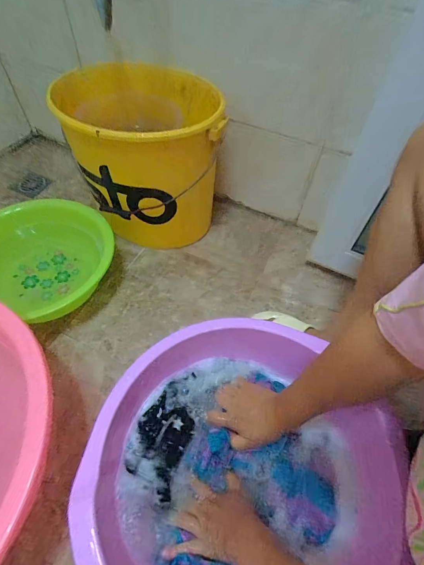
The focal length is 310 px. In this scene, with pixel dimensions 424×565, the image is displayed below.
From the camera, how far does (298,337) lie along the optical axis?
0.481 meters

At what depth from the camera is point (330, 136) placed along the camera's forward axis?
0.644 metres

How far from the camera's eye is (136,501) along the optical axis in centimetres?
42.0

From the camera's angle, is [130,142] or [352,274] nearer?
[130,142]

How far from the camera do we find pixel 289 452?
47.9 cm

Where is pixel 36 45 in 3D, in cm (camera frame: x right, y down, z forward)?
(-45.6, -61.6, 80.6)

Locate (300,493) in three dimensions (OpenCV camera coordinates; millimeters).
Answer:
(128, 304, 444)

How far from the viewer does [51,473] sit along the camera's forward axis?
494 millimetres

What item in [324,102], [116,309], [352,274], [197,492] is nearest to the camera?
[197,492]

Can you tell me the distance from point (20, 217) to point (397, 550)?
2.801 feet

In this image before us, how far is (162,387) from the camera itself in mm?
509

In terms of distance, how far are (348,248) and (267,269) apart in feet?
0.744

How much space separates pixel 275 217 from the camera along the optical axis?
3.629 ft

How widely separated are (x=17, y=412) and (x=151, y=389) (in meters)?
0.221

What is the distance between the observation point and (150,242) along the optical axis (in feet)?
2.538

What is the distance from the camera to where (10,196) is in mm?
875

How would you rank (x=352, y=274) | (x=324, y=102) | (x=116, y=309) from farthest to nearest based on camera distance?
(x=352, y=274), (x=116, y=309), (x=324, y=102)

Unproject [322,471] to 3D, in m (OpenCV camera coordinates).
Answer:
(0.164, 0.280, 0.458)

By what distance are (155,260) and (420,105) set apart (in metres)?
0.619

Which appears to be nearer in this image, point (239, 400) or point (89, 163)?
point (239, 400)

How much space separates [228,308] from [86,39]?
2.426 feet

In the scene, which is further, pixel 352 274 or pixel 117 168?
pixel 352 274

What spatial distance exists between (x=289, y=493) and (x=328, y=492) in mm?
55
